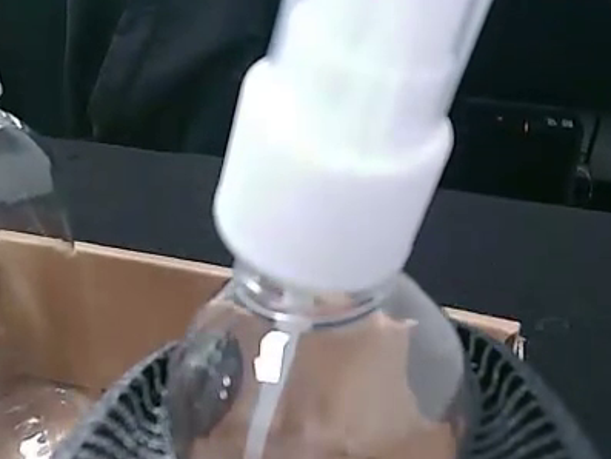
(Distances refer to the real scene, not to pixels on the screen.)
**Question:** Could you work out the distance between the spot at pixel (511, 227) and the spot at pixel (502, 307)?
**Answer:** 0.054 m.

**Question:** Distance of the spot at pixel (579, 278) from the lens?
**Answer:** 0.252 m.

**Question:** What distance is the spot at pixel (537, 285) from the camera at?
**Answer:** 0.248 m.

